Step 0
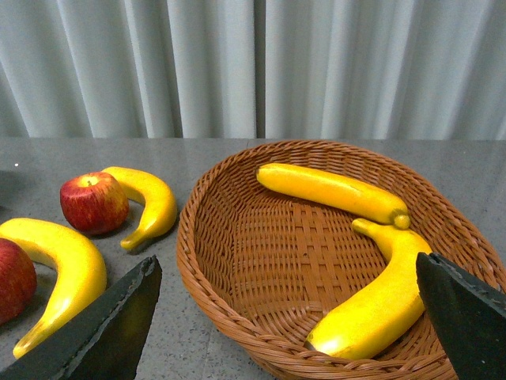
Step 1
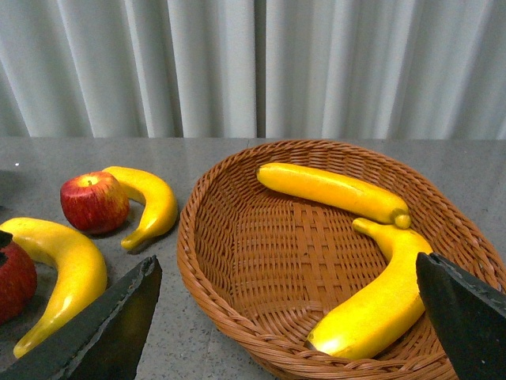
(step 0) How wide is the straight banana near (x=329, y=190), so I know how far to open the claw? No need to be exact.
0.04 metres
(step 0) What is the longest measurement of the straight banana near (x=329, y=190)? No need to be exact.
0.18 metres
